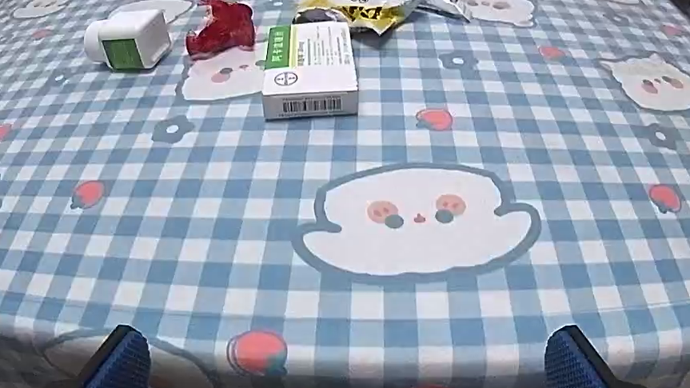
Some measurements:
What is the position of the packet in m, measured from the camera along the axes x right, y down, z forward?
(0.007, -0.152, 0.380)

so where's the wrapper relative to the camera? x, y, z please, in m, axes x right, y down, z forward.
(-0.105, -0.136, 0.373)

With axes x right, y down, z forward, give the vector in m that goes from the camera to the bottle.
(-0.174, -0.123, 0.342)

